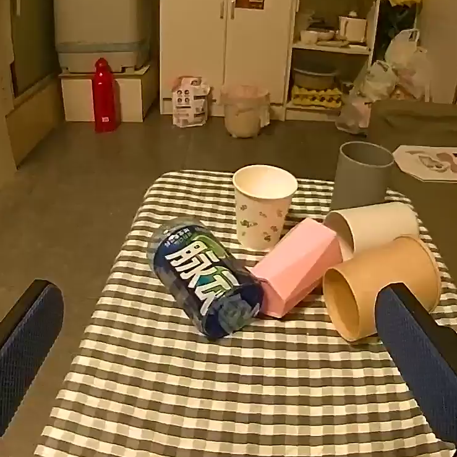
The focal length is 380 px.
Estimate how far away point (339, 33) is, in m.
2.02
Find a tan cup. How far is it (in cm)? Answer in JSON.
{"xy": [389, 266], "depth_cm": 30.1}
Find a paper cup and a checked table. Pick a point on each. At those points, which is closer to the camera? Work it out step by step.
Paper cup: at (263, 203), depth ≈ 39.7 cm
Checked table: at (232, 422), depth ≈ 25.2 cm
Compare the depths: 25.2 < 39.7
Closer to the camera: checked table
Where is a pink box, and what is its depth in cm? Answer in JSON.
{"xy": [297, 276], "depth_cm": 33.7}
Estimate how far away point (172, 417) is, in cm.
25.3
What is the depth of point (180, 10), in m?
1.84
